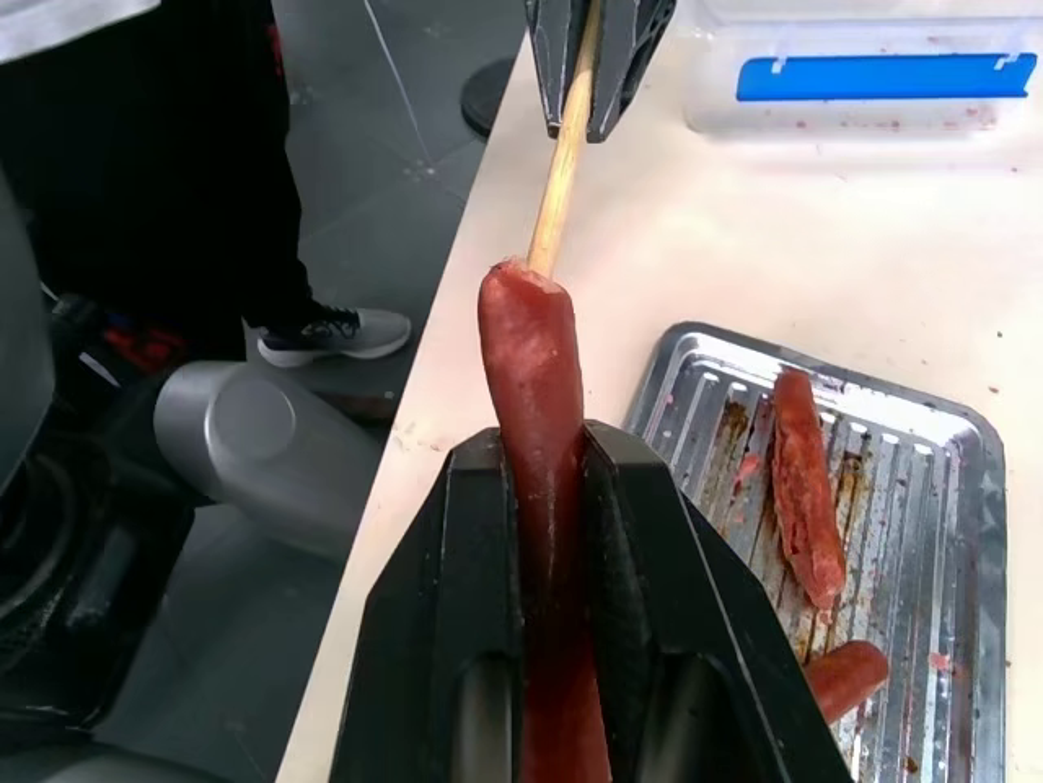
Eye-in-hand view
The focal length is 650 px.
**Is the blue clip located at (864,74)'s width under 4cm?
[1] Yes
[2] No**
1

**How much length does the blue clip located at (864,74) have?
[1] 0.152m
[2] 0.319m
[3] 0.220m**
1

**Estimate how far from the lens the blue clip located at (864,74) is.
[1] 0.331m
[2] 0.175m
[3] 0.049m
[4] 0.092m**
1

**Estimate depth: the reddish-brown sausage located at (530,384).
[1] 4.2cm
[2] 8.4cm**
2

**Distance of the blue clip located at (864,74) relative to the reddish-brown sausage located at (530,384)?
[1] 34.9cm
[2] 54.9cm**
1

